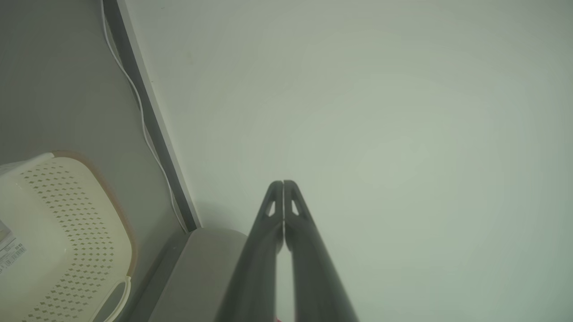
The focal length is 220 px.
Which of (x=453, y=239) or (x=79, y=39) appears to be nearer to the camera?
(x=79, y=39)

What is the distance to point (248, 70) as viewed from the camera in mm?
660

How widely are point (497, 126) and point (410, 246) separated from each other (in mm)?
572

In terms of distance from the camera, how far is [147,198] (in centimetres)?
74.2

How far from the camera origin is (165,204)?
0.85 meters

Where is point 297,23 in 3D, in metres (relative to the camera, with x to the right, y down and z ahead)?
(0.024, -0.405, 0.591)

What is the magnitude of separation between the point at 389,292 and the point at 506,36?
1.17 metres

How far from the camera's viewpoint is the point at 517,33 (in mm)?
568

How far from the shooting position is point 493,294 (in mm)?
1068

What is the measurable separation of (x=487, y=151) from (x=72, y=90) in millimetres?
1238

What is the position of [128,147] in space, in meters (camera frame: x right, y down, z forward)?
(-0.503, -0.072, 0.668)

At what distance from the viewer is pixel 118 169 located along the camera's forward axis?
24.66 inches

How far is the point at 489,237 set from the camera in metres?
0.89

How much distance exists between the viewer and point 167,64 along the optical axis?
662 millimetres

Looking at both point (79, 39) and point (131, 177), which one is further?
point (131, 177)

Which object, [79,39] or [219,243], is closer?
[79,39]

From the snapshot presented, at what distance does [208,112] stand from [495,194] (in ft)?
3.59
